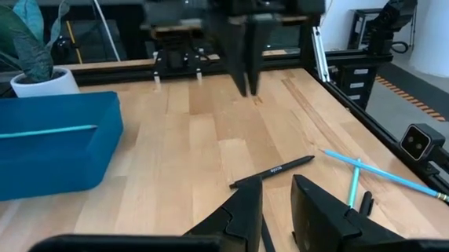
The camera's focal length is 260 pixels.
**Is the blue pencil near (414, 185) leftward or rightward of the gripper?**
Hmm, right.

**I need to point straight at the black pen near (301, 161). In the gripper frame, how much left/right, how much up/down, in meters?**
In the gripper frame, pointing the fingers straight at the black pen near (301, 161) calls for a shift of 0.062 meters right and 0.104 meters down.

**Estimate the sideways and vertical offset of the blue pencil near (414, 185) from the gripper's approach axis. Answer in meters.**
It's 0.213 meters right and 0.119 meters down in the gripper's frame.

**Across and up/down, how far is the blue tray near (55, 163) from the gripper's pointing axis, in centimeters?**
The sideways and vertical offset from the gripper's axis to the blue tray near (55, 163) is 25.7 centimeters left and 7.4 centimeters down.

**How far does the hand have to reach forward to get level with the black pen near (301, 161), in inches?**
It's 10.3 inches.

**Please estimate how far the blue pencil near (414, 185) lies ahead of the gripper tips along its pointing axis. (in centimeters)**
Close to 21.5 centimeters.

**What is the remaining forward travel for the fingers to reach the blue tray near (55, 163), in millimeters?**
Around 188 millimeters forward.

